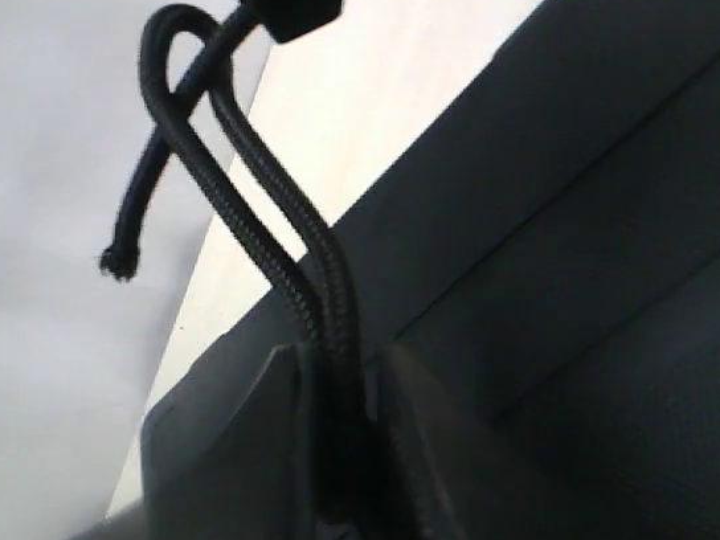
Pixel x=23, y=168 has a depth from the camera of 37 centimeters.
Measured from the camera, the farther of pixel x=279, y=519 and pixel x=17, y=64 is pixel x=17, y=64.
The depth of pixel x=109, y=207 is 40 centimeters.
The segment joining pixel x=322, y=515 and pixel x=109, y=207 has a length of 33 centimeters.
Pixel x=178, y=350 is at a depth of 42 centimeters.
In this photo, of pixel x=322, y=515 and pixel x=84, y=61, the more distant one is pixel x=84, y=61.
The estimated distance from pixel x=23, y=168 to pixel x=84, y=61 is 7 centimeters.
